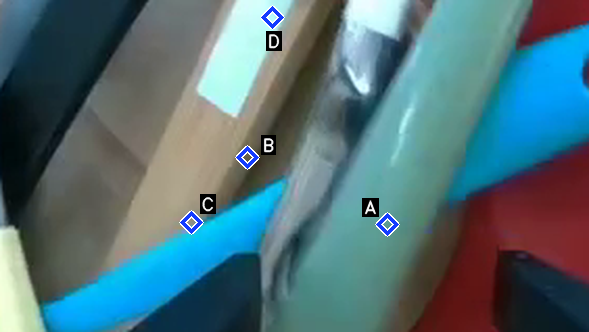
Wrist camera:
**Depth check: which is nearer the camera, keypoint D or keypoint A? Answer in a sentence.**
Looking at keypoint D and keypoint A, the camera sits closer to keypoint A.

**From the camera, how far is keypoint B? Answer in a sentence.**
The z-distance from the camera to keypoint B is 0.141 meters.

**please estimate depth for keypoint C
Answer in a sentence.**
Judging by eye, keypoint C is 0.142 meters from the camera.

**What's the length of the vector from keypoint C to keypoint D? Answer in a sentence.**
The distance of keypoint C from keypoint D is about 0.045 meters.

